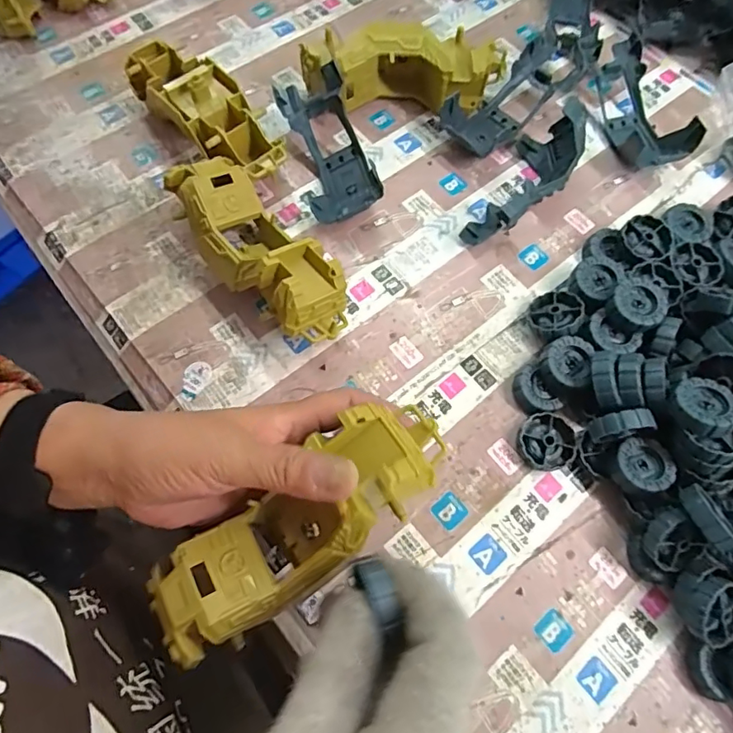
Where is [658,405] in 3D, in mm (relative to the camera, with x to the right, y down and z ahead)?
(191, 26, 341)

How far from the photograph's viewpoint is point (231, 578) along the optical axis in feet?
0.862

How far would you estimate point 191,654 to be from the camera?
0.260 meters

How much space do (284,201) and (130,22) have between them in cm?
28.4

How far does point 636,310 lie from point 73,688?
403 mm

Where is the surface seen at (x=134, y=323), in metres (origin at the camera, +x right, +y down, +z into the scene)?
(-0.176, -0.033, 0.394)

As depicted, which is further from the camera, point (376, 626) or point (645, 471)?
point (645, 471)

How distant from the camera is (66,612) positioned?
0.275 m

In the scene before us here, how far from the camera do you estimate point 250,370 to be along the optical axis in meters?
0.382

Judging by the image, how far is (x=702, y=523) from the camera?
0.998ft

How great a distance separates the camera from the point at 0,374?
288 millimetres

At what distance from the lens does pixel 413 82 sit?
0.497 metres

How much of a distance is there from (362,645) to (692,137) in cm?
46.9

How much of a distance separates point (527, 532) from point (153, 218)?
37.7 cm

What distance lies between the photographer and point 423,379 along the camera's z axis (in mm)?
380

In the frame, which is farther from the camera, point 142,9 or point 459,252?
point 142,9

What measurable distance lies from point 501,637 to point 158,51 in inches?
20.97

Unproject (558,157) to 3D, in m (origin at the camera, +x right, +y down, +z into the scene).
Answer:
(0.167, -0.182, 0.452)

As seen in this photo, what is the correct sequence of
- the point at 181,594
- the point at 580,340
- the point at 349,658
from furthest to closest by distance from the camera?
the point at 580,340
the point at 181,594
the point at 349,658

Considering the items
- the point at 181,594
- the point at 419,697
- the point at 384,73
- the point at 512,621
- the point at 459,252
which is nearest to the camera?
the point at 419,697

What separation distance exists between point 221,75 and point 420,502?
14.95 inches

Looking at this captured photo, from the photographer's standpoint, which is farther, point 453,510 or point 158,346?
point 158,346

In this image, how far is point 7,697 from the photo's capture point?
0.227 metres
